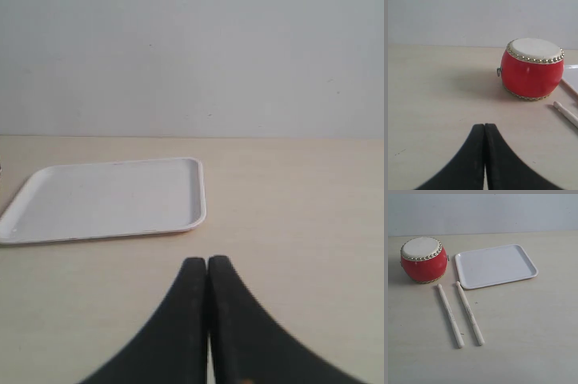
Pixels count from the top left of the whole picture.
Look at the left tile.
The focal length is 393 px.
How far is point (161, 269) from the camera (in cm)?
42.1
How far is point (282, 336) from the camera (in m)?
0.075
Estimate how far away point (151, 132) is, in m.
0.744
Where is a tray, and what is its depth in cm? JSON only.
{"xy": [106, 199], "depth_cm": 55.0}
